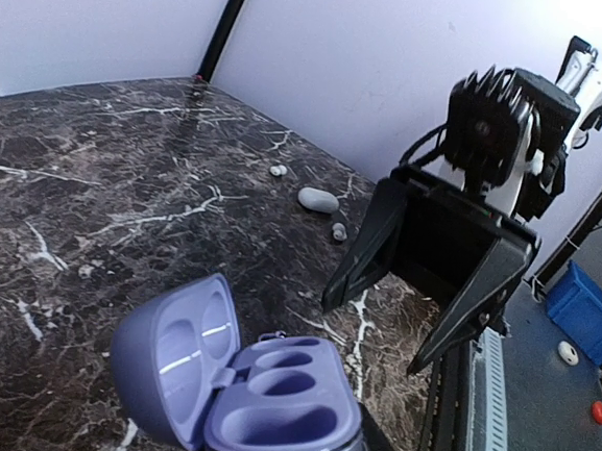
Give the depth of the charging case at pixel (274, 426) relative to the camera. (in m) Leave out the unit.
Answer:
0.054
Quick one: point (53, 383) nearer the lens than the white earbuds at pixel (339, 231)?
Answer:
Yes.
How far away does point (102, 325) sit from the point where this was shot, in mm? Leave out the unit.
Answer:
235
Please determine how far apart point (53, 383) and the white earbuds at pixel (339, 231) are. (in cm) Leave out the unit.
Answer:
39.9
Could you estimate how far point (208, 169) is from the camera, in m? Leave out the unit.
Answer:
0.489
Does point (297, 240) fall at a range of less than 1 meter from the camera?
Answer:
Yes.
